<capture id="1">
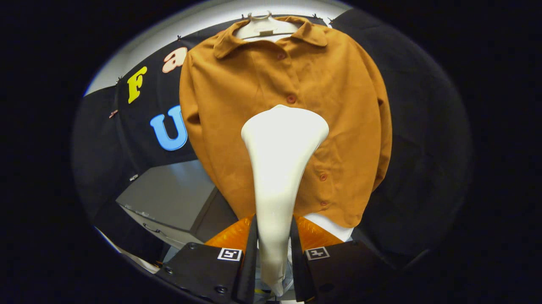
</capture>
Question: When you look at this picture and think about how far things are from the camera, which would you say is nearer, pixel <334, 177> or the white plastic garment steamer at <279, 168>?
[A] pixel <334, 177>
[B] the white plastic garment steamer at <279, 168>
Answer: [B]

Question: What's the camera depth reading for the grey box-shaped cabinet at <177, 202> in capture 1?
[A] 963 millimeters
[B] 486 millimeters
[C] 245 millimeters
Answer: [C]

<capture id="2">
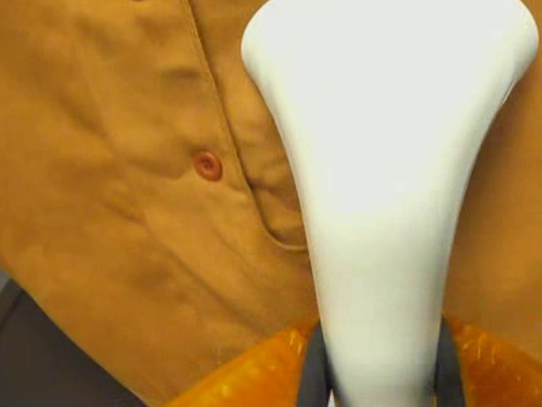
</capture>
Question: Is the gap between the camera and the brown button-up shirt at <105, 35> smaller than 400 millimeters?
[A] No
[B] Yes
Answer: [B]

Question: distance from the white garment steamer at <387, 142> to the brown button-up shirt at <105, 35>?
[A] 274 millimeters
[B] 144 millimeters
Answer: [B]

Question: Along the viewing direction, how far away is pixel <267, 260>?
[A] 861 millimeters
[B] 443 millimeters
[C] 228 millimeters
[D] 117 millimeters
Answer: [C]

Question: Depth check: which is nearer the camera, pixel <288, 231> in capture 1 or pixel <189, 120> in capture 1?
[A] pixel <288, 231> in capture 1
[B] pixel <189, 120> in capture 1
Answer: [A]

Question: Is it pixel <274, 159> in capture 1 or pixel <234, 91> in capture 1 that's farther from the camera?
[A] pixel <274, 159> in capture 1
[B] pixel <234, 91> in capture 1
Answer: [B]

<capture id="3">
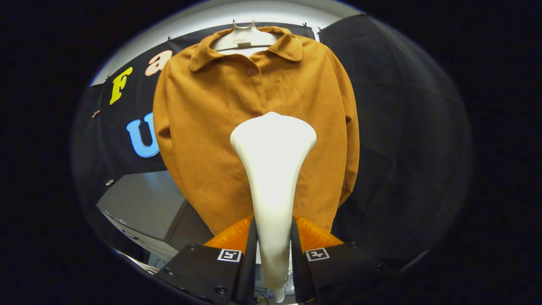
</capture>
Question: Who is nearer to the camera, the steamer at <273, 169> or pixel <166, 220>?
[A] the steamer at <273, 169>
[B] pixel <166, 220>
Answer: [A]

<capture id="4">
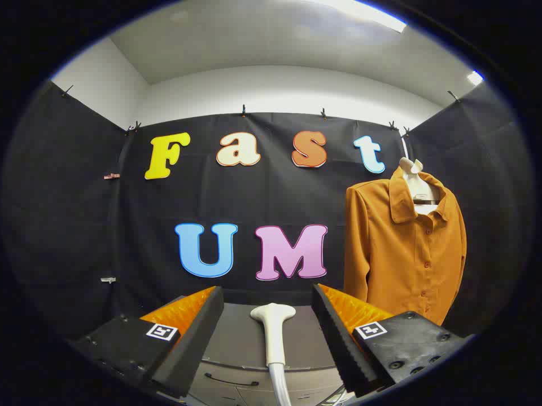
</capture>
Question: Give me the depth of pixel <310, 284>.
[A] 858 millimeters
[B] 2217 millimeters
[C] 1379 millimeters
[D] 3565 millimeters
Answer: [A]

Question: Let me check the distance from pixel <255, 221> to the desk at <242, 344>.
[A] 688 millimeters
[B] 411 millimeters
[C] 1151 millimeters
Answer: [A]

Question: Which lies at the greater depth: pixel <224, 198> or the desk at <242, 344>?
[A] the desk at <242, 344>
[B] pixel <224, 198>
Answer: [B]

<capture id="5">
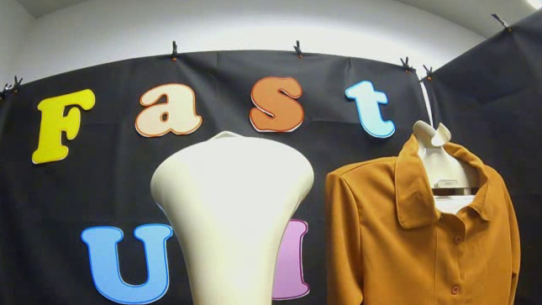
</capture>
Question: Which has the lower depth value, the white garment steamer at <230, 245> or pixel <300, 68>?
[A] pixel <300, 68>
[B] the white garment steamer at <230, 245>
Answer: [B]

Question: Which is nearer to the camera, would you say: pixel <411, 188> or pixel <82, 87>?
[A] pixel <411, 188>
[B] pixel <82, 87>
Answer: [A]

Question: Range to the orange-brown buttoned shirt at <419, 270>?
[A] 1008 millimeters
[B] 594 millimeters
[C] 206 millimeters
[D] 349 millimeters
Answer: [D]

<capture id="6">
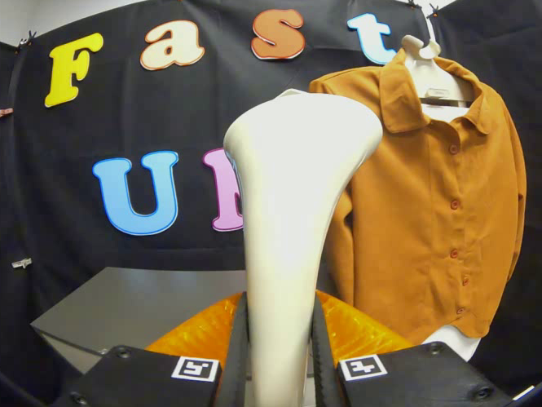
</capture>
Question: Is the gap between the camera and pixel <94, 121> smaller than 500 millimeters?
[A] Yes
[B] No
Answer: [B]

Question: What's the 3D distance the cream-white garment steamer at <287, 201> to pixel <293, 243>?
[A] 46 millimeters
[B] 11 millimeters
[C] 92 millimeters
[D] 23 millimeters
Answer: [D]

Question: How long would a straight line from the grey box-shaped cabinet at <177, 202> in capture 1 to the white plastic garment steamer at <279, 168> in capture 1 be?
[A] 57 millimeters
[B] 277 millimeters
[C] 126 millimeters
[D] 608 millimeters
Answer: [B]

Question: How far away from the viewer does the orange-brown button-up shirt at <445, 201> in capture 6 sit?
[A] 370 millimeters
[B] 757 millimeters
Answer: [A]

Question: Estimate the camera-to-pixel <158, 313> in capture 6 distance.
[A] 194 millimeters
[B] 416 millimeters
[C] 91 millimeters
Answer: [B]

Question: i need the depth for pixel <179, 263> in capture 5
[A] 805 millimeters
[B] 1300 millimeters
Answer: [A]

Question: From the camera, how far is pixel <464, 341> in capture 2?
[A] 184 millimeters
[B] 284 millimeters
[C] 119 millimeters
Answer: [C]

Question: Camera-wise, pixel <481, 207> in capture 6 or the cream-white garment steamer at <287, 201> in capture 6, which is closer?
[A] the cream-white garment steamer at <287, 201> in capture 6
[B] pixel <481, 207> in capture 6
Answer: [A]

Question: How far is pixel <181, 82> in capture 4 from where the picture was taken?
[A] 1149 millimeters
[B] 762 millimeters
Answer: [A]

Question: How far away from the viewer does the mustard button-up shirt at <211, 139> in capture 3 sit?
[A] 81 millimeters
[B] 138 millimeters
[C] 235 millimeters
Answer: [C]

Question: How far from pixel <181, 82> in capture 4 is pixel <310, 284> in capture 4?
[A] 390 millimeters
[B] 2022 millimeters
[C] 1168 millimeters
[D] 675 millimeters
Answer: [B]

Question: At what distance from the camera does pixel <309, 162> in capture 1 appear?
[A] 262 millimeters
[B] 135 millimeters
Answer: [A]

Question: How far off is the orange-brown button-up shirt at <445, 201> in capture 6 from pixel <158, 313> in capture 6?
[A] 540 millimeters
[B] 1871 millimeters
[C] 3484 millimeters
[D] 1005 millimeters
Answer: [A]

